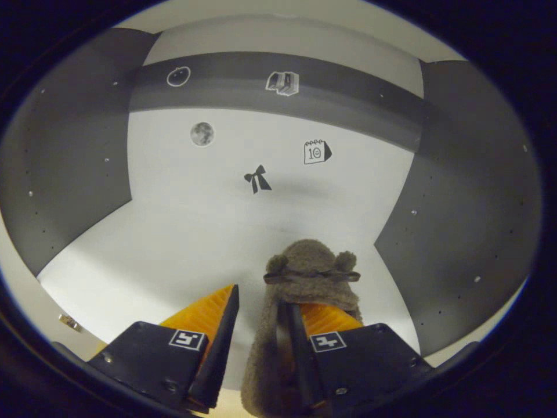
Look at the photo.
| the surface at x=177, y=111 depth estimate | 9 inches |
| camera range gap the surface at x=133, y=202 over the surface at x=245, y=294 | 4 inches |
| the surface at x=275, y=214 → the surface at x=133, y=202 length | 11 inches |
| viewer distance to the surface at x=157, y=231 | 10 inches |
| camera range to the surface at x=290, y=122 | 9 inches |
| camera-to-surface at x=296, y=141 distance | 10 inches |
